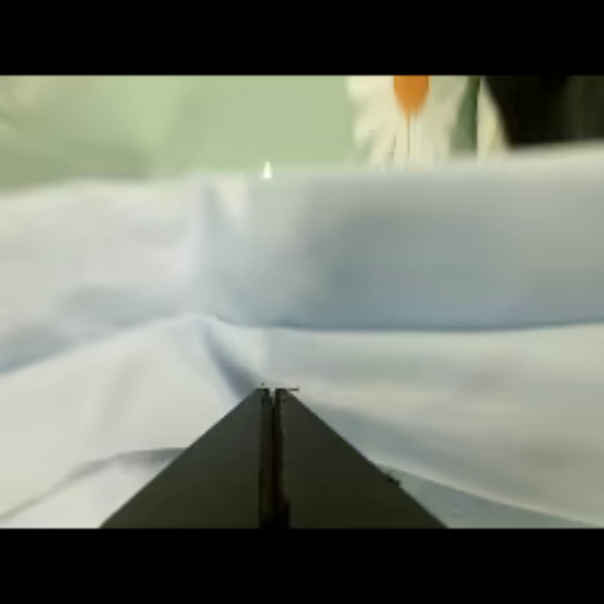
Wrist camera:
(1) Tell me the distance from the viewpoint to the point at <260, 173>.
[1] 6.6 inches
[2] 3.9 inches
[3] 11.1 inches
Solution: 3
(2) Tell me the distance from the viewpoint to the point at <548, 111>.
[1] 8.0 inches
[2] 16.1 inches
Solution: 2
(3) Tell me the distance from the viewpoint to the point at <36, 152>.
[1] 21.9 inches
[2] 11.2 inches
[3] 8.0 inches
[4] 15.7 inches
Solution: 3
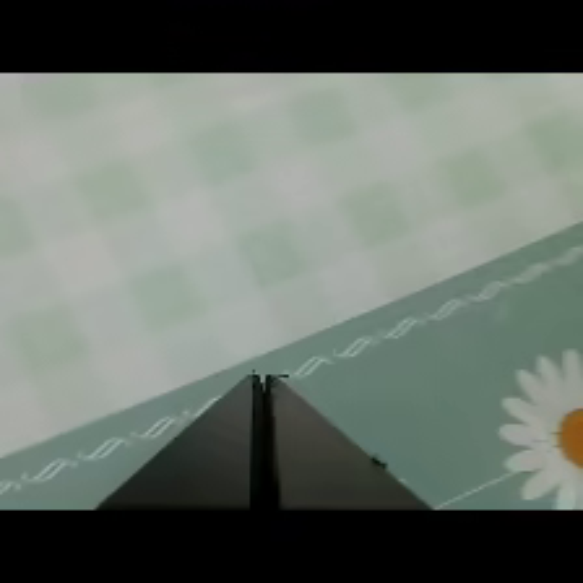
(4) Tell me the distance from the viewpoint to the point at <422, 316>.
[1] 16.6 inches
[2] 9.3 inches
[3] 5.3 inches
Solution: 1
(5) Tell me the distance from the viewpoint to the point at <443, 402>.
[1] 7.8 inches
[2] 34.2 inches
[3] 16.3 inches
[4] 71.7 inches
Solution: 3
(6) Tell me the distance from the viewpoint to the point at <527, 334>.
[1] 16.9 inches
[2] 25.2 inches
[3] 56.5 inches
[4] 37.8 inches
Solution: 1
